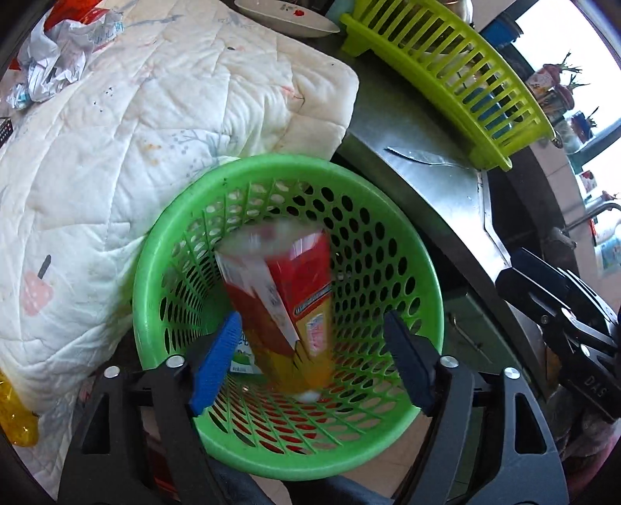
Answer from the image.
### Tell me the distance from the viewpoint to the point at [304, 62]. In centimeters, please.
19.4 cm

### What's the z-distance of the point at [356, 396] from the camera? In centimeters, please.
22.5 cm

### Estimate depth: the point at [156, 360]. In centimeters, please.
11.0 cm

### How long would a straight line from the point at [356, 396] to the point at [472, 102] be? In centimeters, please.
44.7 cm

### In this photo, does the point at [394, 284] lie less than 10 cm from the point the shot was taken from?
no

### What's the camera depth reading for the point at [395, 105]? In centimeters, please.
28.0 cm

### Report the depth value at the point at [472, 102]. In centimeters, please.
26.2 cm

